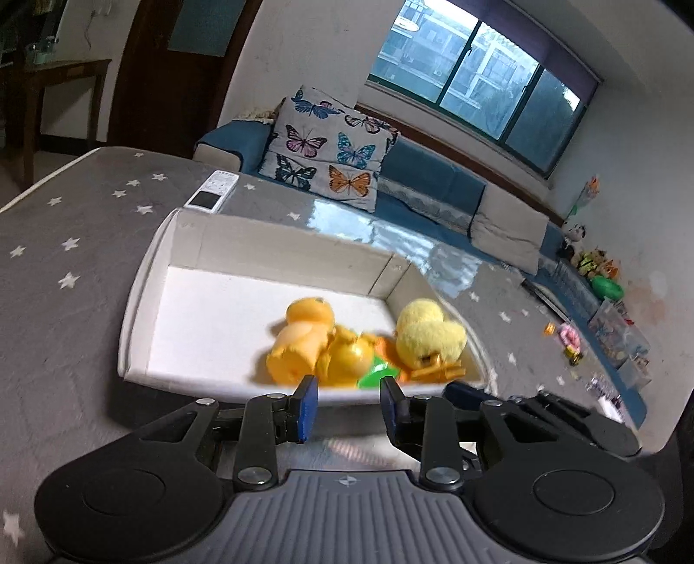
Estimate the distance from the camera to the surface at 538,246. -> 200.3 cm
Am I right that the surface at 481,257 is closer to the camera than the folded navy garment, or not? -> This image doesn't seem to have a folded navy garment in it.
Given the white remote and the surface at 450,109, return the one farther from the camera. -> the surface at 450,109
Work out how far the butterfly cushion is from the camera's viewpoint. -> 150.4 cm
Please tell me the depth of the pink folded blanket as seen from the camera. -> I'd need a view that shows the pink folded blanket, and this one doesn't.
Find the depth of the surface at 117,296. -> 25.0 cm
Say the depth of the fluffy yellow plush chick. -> 27.9 cm
